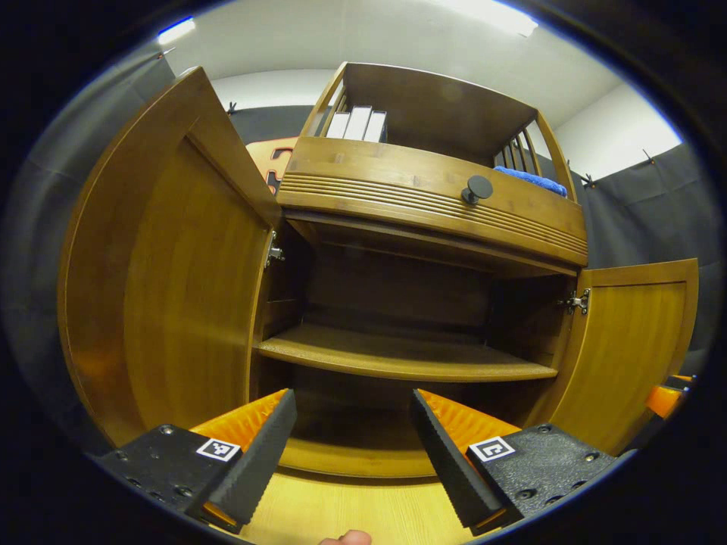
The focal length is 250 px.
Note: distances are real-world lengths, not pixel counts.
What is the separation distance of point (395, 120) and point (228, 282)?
76.1 centimetres

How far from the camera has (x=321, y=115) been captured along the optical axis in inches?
15.61

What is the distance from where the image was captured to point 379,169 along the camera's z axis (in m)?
0.33

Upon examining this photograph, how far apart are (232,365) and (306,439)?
1.176ft

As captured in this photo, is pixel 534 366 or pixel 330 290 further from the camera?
pixel 330 290

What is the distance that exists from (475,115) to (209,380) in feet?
3.00

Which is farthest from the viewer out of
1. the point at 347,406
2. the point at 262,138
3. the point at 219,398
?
the point at 262,138

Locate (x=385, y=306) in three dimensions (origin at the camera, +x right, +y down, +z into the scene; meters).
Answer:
(0.061, 0.107, 0.655)

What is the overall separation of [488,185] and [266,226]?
31.4 cm

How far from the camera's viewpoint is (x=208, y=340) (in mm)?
186

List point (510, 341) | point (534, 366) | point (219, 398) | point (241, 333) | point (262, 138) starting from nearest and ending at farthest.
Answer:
point (219, 398) → point (241, 333) → point (534, 366) → point (510, 341) → point (262, 138)

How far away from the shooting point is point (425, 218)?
315 mm

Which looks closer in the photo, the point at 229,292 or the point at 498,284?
the point at 229,292

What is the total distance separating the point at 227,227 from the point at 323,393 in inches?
24.05

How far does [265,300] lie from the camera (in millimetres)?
320

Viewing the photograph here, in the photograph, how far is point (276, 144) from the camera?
0.73 m

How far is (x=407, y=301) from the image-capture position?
0.66m

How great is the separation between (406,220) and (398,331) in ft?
1.44

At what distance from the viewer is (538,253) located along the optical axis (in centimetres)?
31.6

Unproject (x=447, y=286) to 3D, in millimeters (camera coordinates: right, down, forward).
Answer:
(237, 44, 655)

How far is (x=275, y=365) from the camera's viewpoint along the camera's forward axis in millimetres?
402

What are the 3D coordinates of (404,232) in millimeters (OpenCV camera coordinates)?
(57, -63, 328)

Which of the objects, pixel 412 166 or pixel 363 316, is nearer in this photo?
pixel 412 166
